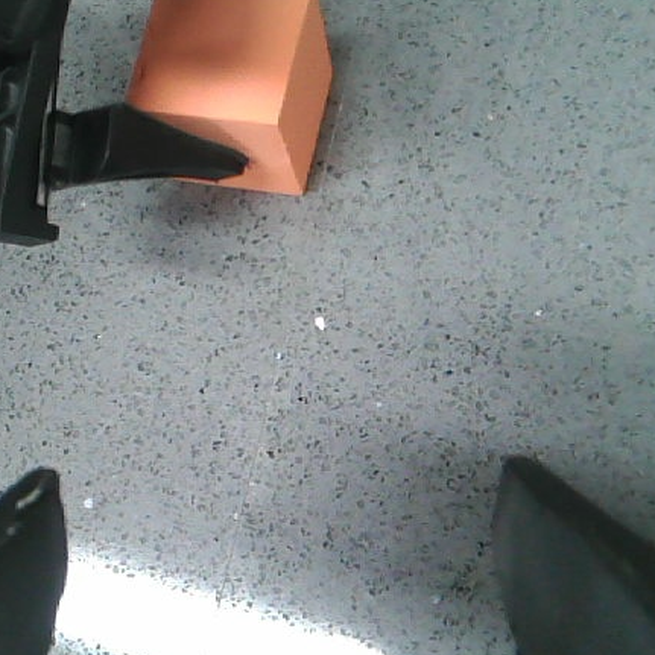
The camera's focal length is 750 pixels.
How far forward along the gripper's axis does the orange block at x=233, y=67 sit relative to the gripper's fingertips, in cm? 18.6 centimeters
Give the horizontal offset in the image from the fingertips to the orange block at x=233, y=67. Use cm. left by 2.0 centimeters
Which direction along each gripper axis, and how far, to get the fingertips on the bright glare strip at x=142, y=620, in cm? left by 5.5 centimeters / down by 13.4 centimeters / forward by 12.5 centimeters
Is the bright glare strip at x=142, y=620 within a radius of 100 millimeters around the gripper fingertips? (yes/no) no
